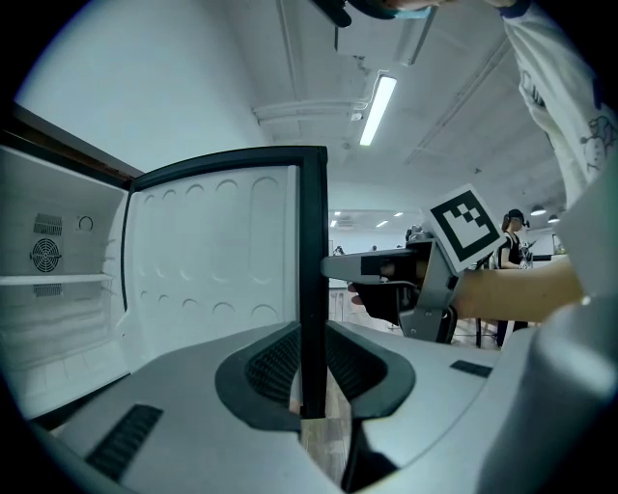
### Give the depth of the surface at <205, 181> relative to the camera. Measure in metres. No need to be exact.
0.16

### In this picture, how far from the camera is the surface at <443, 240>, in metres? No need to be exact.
0.09

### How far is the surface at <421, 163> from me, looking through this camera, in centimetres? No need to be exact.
260

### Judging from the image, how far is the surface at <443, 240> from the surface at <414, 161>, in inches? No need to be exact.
153

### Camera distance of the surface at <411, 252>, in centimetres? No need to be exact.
12

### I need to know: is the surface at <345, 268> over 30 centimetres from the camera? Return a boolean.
false

